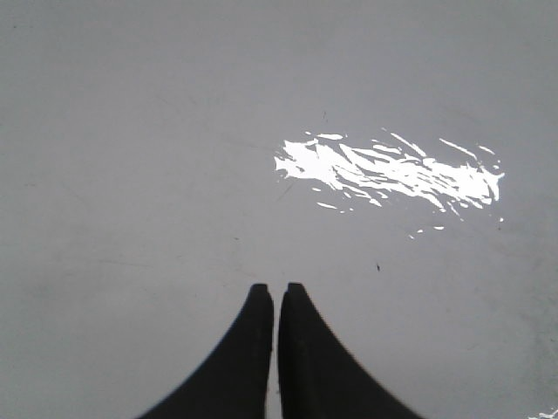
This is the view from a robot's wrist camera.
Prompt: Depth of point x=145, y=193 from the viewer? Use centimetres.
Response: 22.3

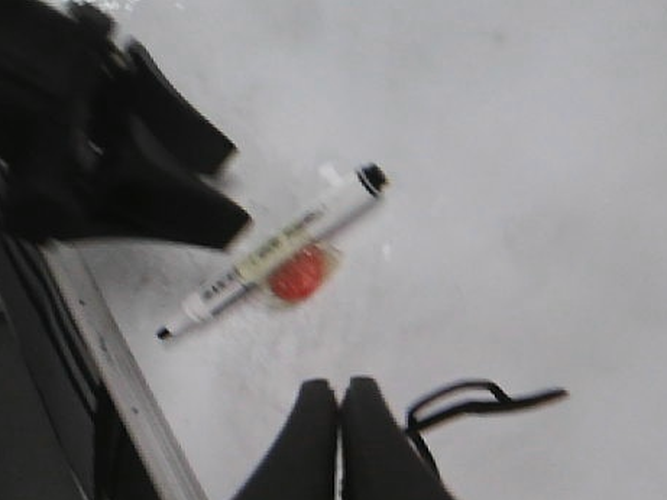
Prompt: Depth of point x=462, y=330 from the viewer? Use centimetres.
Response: 30.0

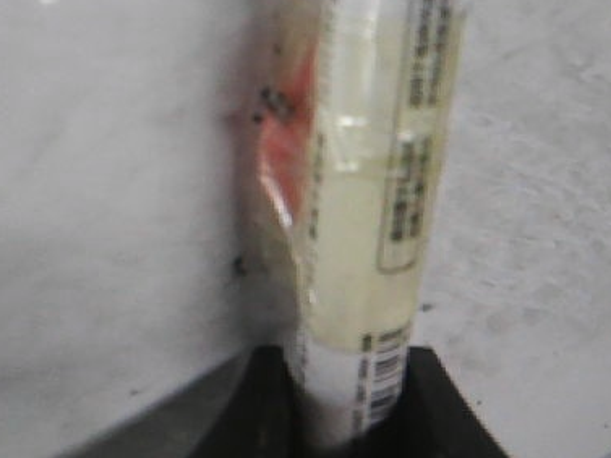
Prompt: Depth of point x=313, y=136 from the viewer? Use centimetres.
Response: 8.8

